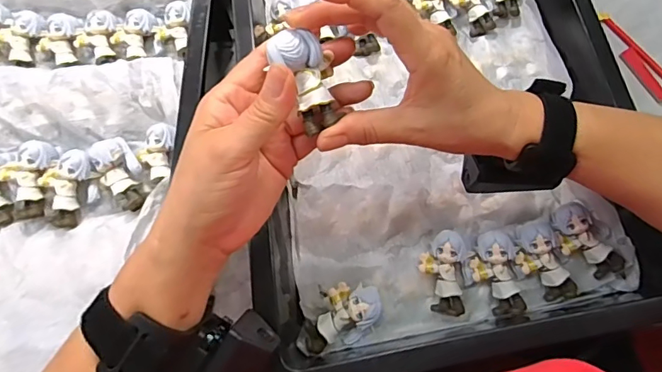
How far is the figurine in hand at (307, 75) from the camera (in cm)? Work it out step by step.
Edge pixels: (282, 29), (333, 124)
Actual size ~ 6.3 cm
Size in pixels = sqrt((333 - 282)**2 + (124 - 29)**2) = 108 px
Focal length ~ 470 px
Distance from the camera = focal length * actual size / size in pixels = 470 * 6.3 / 108 = 27.4 cm
